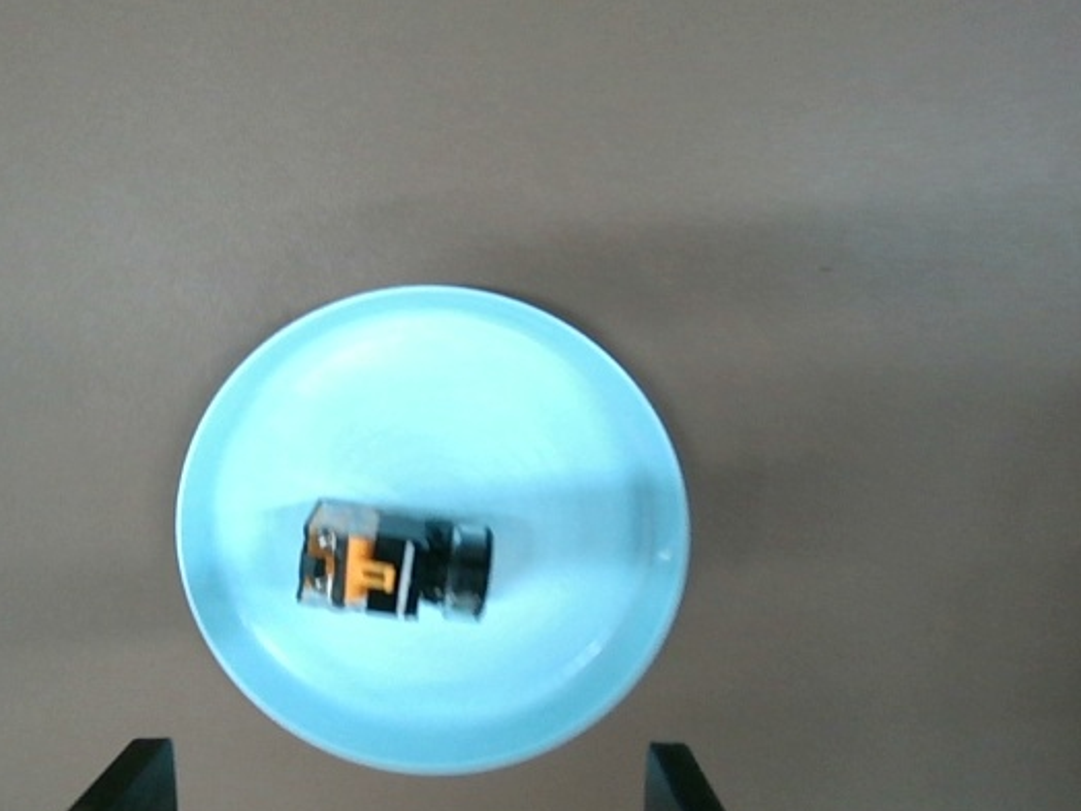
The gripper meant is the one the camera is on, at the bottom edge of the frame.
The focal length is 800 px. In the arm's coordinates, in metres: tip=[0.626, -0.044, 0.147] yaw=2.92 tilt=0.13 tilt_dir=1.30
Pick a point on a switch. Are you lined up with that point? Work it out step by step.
Switch: pixel (397, 566)
Spot straight below the gripper: (433, 585)
Gap right in the image ~ -0.012 m
Gap up in the image ~ 0.009 m
Image right, in the arm's axes = (cos(yaw), sin(yaw)) = (cos(2.92), sin(2.92)) = (-0.976, 0.220)
Image up, in the arm's axes = (-sin(yaw), cos(yaw)) = (-0.220, -0.976)
Move = gap right * image right + gap up * image up = -0.012 * (-0.976, 0.220) + 0.009 * (-0.220, -0.976) = (0.010, -0.011) m
Target = tip + move = (0.626, -0.044) + (0.010, -0.011) = (0.636, -0.055) m
Distance to move = sqrt(0.010**2 + (-0.011)**2) = 0.015 m
Lined up (within 0.02 m)? 0.015 < 0.02, so yes
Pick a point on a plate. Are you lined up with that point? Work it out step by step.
Plate: pixel (601, 452)
Spot straight below the gripper: (433, 585)
Gap right in the image ~ 0.061 m
Gap up in the image ~ 0.042 m
Image right, in the arm's axes = (cos(yaw), sin(yaw)) = (cos(2.92), sin(2.92)) = (-0.976, 0.220)
Image up, in the arm's axes = (-sin(yaw), cos(yaw)) = (-0.220, -0.976)
Move = gap right * image right + gap up * image up = 0.061 * (-0.976, 0.220) + 0.042 * (-0.220, -0.976) = (-0.069, -0.028) m
Target = tip + move = (0.626, -0.044) + (-0.069, -0.028) = (0.557, -0.072) m
Distance to move = sqrt((-0.069)**2 + (-0.028)**2) = 0.074 m
Lined up (within 0.02 m)? 0.074 >= 0.02, so no
